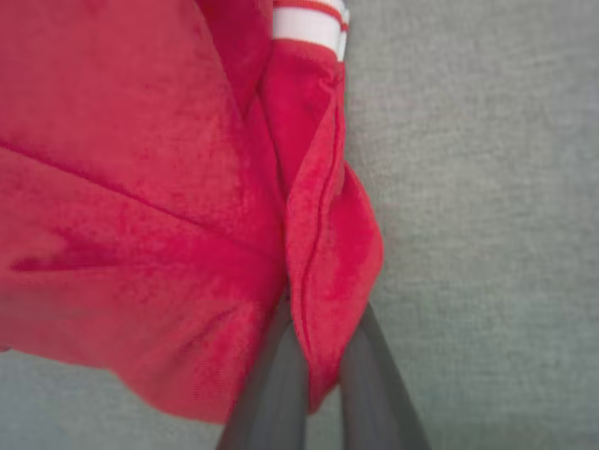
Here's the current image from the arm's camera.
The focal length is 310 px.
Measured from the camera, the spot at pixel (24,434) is 16.2 centimeters away.
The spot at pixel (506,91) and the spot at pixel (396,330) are 8.5 centimeters apart.
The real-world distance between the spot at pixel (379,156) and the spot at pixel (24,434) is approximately 23.1 centimeters.
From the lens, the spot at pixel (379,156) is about 10.4 centimeters away.
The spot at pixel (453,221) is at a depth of 9.5 centimeters.
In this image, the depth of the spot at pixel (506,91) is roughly 9.3 centimeters.
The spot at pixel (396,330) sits 9.9 centimeters from the camera.
